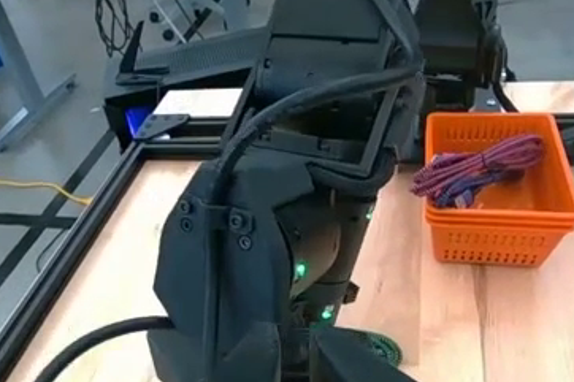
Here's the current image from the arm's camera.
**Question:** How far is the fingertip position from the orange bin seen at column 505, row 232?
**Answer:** Measured from the fingertips, the orange bin is 14.3 inches away.

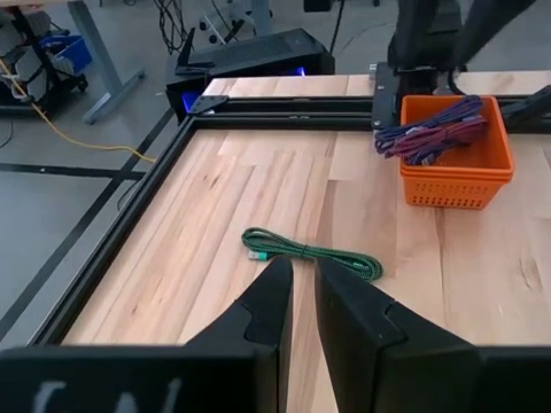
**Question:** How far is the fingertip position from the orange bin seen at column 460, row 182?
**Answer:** Measured from the fingertips, the orange bin is 14.3 inches away.

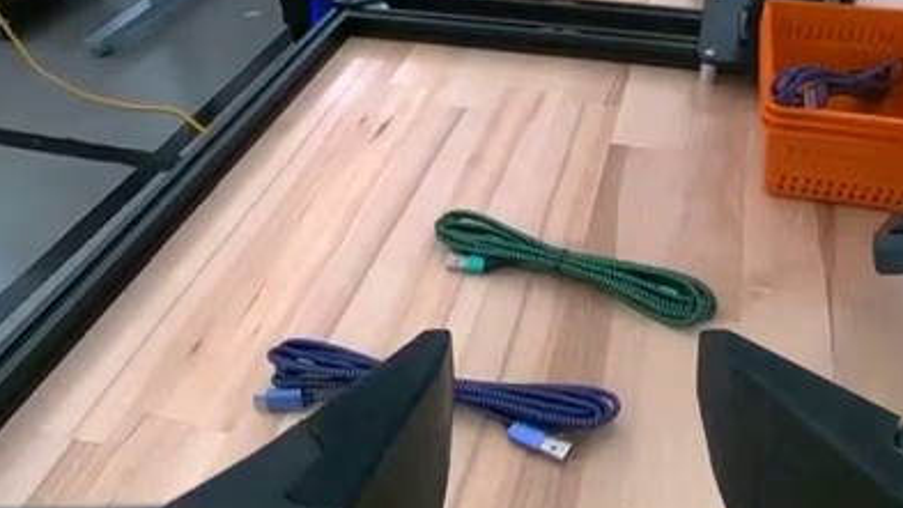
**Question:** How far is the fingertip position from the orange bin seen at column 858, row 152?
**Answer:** Measured from the fingertips, the orange bin is 14.9 inches away.

